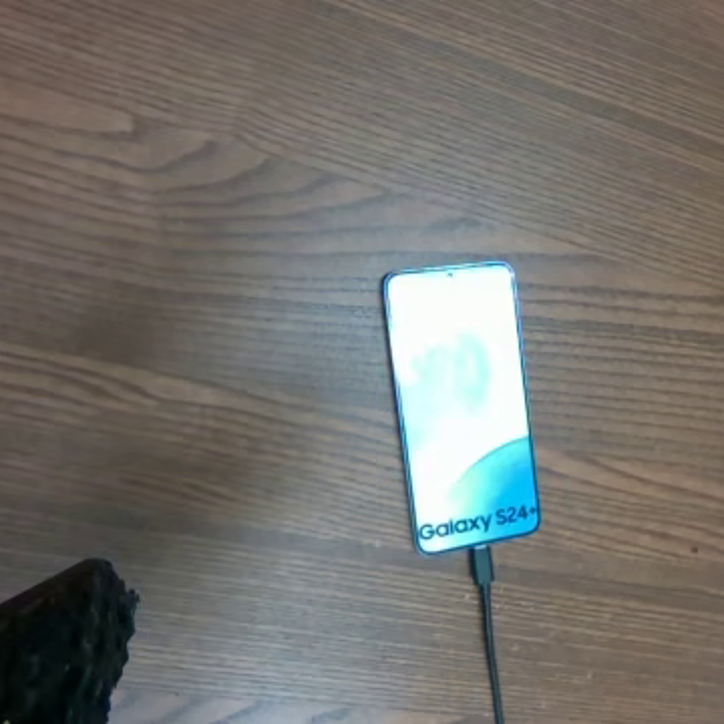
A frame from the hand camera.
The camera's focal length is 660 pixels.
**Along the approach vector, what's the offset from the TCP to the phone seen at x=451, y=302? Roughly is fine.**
27 cm.

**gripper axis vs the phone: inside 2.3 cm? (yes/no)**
No.

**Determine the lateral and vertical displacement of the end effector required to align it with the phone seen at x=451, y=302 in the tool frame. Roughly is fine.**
Right: 1 cm, then down: 6 cm.

